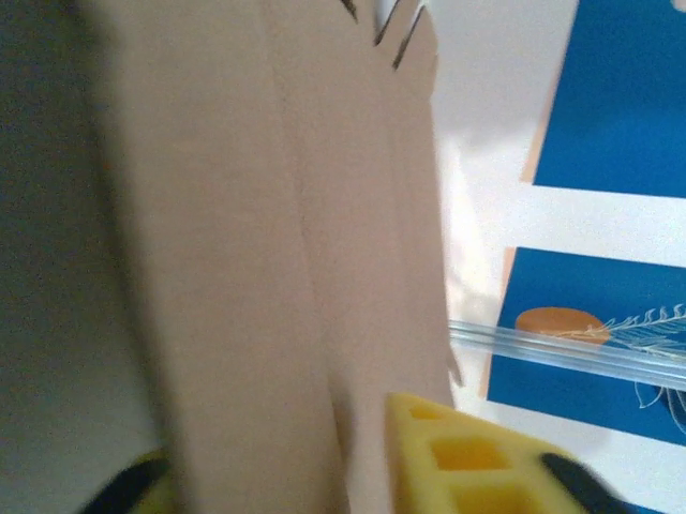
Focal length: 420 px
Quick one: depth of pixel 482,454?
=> Looks like 0.069 m.
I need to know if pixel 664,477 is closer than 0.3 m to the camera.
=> No.
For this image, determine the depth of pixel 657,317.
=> Depth: 0.675 m.
